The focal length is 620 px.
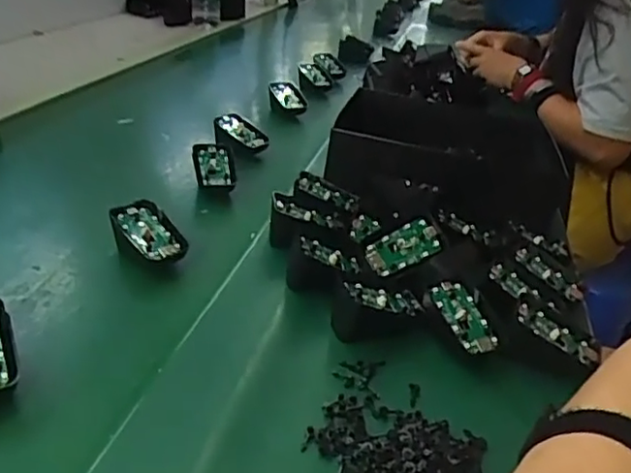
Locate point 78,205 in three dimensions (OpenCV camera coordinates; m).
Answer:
(-0.313, -0.040, 0.820)

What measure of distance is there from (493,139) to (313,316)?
15.57 inches

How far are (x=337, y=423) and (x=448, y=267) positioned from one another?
169mm

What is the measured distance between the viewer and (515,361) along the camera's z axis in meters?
0.44

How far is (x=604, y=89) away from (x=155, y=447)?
81.7 cm

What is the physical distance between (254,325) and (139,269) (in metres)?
0.12

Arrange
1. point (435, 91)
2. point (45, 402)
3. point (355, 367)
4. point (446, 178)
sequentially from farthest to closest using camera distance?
1. point (435, 91)
2. point (446, 178)
3. point (355, 367)
4. point (45, 402)

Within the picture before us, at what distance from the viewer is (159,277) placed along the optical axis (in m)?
0.52

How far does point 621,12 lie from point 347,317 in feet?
2.28

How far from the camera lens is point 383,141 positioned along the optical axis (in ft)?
1.93

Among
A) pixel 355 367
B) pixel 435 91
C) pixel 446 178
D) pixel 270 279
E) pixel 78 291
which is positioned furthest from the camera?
pixel 435 91

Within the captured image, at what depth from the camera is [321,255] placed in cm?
50.1

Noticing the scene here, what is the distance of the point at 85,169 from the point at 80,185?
0.03 meters

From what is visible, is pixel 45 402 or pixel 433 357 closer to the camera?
pixel 45 402

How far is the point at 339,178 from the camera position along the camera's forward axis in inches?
23.47

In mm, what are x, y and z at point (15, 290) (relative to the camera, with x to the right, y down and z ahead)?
(-229, 41, 471)

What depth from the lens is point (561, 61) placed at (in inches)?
40.05

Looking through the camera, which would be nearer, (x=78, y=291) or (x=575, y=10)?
(x=78, y=291)

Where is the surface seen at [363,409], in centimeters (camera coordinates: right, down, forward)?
(3.1, 11.0, 39.5)

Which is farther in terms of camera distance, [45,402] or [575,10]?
[575,10]

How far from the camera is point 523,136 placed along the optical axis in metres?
0.75

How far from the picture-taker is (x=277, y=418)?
15.13 inches

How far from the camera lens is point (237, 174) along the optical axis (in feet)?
2.18
